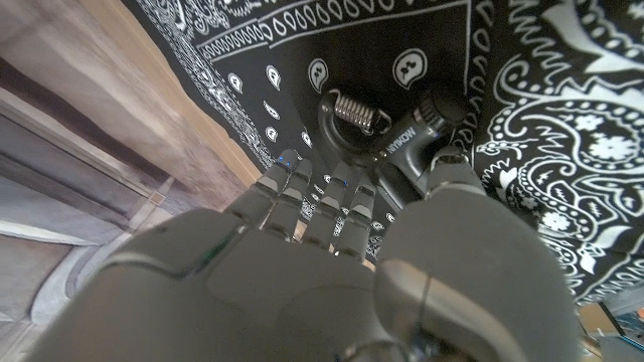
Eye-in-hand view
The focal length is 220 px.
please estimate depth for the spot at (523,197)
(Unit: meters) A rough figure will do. roughly 0.11 meters
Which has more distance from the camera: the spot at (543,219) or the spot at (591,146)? the spot at (543,219)
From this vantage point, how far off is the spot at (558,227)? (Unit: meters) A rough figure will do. roughly 0.11 meters
